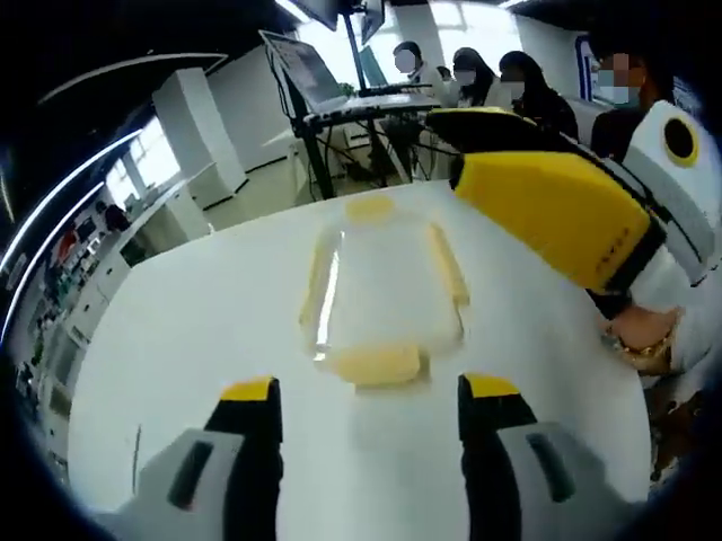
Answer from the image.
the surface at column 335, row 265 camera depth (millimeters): 281
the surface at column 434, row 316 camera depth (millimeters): 200
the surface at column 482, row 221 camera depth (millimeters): 275
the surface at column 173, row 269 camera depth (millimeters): 414
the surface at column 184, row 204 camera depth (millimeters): 2130
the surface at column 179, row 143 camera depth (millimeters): 2685
